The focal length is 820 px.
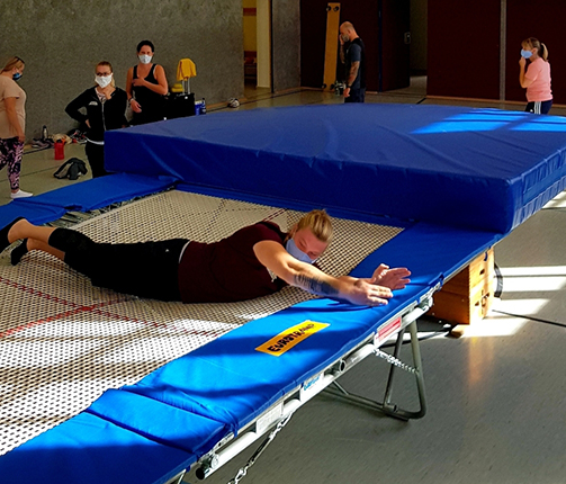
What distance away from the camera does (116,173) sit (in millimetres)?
6346

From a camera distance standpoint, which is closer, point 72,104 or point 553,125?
point 553,125

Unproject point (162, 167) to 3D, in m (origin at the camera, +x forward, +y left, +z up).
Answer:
(6.06, 0.89, 0.55)

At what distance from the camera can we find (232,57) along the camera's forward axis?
14.2 metres

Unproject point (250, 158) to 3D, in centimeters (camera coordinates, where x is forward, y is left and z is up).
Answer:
(555, 22, 57)

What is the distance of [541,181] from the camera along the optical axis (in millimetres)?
5000

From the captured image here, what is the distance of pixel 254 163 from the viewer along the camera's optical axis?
5.54 meters

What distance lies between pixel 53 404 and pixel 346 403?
1.75 meters

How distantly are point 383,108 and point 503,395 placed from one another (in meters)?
3.55

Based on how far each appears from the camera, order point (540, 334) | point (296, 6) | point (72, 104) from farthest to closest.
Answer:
point (296, 6) → point (72, 104) → point (540, 334)

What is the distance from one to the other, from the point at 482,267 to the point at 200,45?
933 centimetres

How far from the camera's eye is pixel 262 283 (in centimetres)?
382

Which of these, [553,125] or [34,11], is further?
[34,11]

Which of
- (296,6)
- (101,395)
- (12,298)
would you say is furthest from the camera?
(296,6)

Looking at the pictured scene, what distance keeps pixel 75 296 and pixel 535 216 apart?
459cm

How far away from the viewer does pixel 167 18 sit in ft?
41.5

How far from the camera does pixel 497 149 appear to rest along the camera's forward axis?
17.5 ft

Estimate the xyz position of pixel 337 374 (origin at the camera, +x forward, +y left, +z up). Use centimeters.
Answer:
(324, -21, -53)

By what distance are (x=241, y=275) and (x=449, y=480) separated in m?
1.29

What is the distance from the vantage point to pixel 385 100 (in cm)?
1401

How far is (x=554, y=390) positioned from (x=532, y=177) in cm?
130

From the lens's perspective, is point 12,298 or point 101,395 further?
point 12,298

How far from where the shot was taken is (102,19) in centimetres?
1166
